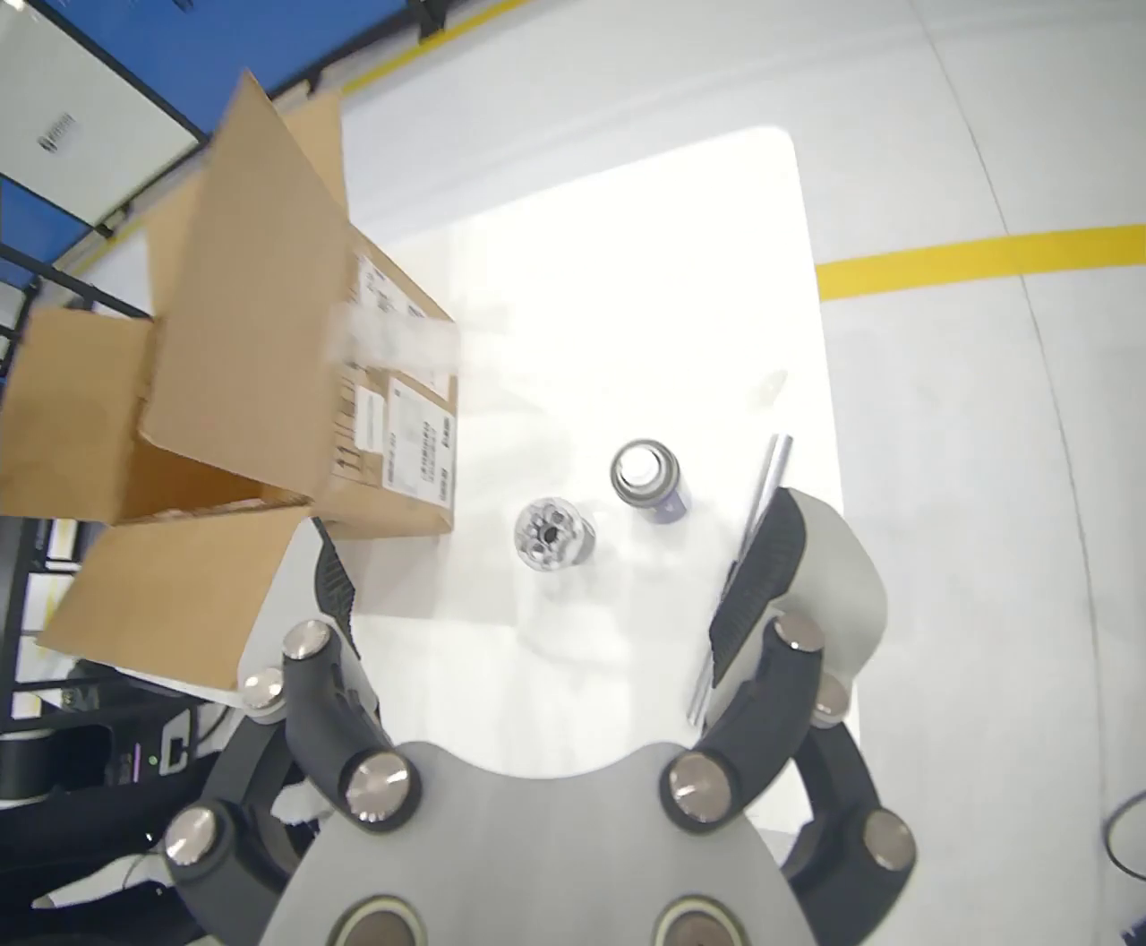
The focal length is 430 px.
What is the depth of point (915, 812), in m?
0.68
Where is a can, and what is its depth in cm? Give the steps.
Location: (646, 477)
Edge pixels: (629, 504), (676, 457)
Size in pixels = √((676 - 629)² + (504 - 457)²) = 66 px
Actual size ≈ 4.2 cm
Depth = focal length · actual size / size in pixels = 430 · 4.2 / 66 = 27.4 cm
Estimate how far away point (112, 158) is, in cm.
208.5
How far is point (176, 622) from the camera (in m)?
0.29
